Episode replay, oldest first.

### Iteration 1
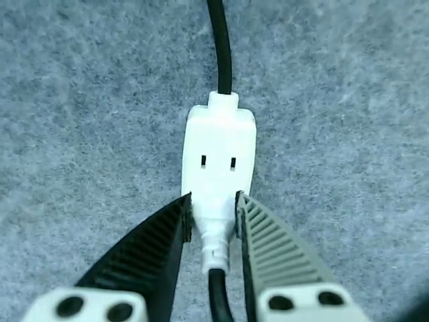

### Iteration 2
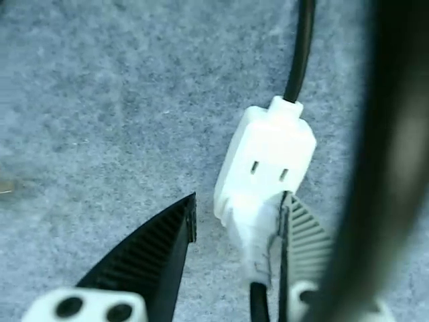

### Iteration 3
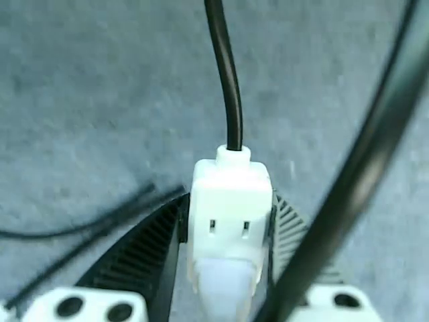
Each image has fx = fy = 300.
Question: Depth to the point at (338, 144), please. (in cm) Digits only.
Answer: 16.9

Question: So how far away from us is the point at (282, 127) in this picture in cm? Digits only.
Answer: 16.6

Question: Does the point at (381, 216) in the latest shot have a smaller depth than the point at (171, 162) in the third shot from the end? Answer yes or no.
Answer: no

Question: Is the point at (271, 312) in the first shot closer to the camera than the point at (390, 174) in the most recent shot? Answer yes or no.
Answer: yes

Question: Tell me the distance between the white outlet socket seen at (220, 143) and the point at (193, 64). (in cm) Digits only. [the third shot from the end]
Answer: 3.2

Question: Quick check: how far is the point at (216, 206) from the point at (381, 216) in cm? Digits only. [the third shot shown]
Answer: 12.2

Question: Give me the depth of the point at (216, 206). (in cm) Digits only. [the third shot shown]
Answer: 11.2

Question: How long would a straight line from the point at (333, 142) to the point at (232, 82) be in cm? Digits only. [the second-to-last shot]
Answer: 5.0

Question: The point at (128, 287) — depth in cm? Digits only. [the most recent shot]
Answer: 8.2

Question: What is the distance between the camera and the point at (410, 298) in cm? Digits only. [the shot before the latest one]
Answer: 18.1

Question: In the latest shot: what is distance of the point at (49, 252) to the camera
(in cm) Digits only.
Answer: 17.9

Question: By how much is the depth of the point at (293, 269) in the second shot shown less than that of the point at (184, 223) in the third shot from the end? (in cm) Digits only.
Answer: 3.4

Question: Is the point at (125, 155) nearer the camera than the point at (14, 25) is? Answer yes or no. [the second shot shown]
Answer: no

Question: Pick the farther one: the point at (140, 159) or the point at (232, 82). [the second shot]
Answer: point at (140, 159)

